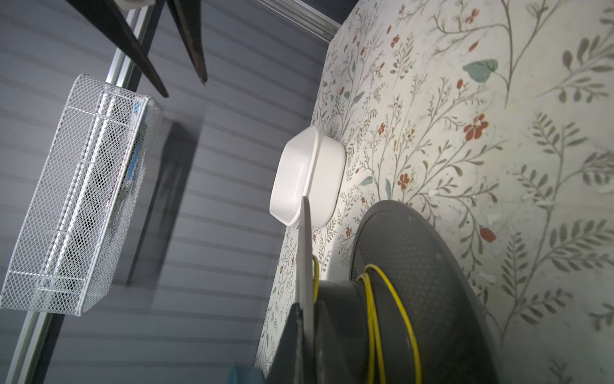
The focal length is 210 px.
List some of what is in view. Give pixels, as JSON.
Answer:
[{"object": "yellow wire", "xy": [373, 315]}]

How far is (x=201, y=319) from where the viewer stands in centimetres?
55.6

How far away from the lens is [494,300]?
0.14 metres

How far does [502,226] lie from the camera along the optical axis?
14.0 cm

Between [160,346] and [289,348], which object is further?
[160,346]

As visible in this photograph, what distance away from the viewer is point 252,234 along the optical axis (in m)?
0.60

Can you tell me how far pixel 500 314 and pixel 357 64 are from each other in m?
0.41

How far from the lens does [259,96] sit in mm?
606

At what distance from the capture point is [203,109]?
1.821ft

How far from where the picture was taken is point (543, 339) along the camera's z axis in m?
0.11

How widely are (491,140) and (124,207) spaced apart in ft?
1.87

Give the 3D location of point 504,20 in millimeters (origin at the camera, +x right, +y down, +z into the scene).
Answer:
(157, -128, 171)

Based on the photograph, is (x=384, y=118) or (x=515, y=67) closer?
(x=515, y=67)

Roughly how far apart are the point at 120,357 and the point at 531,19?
2.724ft

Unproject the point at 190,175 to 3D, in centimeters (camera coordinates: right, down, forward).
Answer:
(-29.7, -4.0, 54.5)

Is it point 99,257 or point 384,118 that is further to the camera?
point 99,257

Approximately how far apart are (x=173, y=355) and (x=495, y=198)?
70.8 centimetres

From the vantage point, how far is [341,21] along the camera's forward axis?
2.093ft
